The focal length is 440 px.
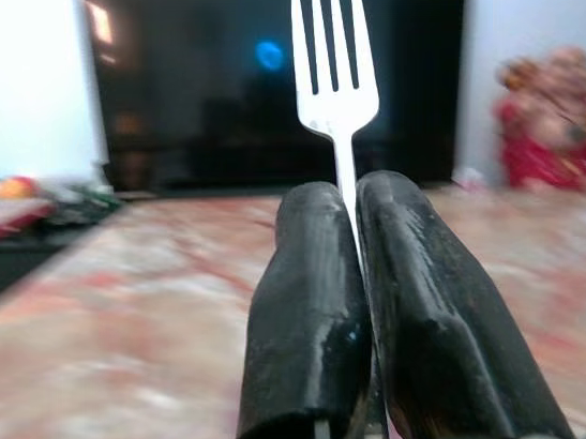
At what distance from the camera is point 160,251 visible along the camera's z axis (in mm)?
649

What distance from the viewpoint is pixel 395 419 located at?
7.1 cm

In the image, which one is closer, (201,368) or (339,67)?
(339,67)

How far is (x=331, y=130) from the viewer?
11.3 centimetres

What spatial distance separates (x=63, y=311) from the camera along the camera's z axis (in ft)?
1.560

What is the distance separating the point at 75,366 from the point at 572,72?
4.169ft

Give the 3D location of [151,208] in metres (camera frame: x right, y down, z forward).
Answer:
(-0.297, -0.025, 0.905)

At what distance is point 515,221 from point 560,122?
47.0 centimetres

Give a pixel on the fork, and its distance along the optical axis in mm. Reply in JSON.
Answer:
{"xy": [337, 110], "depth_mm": 116}

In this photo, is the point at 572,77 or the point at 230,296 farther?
the point at 572,77

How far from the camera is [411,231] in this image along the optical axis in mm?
70

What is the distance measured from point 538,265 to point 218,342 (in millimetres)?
454

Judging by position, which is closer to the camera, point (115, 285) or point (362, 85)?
point (362, 85)

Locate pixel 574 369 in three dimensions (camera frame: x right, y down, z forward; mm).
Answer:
(246, 131, 368)

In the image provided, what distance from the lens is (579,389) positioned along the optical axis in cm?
34.4

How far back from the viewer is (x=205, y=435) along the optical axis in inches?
11.89

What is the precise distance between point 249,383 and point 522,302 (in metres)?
0.504

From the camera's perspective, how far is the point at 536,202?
0.932 metres
